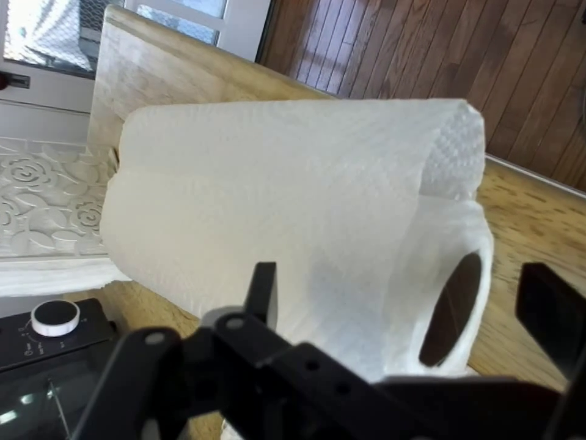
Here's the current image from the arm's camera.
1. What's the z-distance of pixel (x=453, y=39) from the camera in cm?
The range from the camera to pixel (x=453, y=39) is 133.1 centimeters.
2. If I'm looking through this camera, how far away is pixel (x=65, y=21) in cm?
From the lens, pixel (x=65, y=21) is about 159.8 centimeters away.
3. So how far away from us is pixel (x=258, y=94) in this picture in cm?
The image puts pixel (x=258, y=94) at a depth of 34.0 centimeters.
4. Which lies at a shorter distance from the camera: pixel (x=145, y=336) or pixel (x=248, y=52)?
Between pixel (x=145, y=336) and pixel (x=248, y=52), the lens is nearest to pixel (x=145, y=336).
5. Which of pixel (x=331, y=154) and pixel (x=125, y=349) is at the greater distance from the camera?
In this photo, of pixel (x=331, y=154) and pixel (x=125, y=349), the more distant one is pixel (x=331, y=154).
